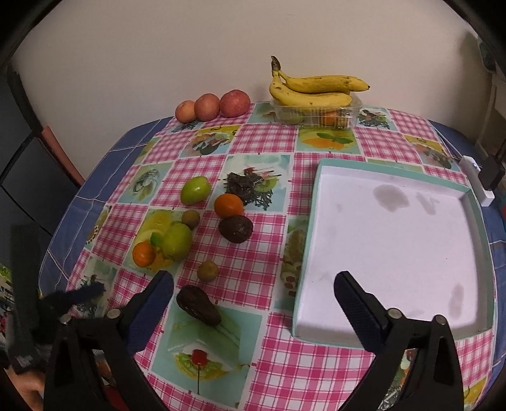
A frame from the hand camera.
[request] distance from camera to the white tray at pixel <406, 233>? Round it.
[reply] About 19cm.
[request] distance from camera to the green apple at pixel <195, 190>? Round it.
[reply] About 27cm.
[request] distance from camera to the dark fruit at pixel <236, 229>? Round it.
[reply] About 22cm.
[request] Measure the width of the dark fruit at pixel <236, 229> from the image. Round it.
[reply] About 4cm.
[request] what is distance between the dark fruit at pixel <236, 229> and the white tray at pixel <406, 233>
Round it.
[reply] About 22cm.
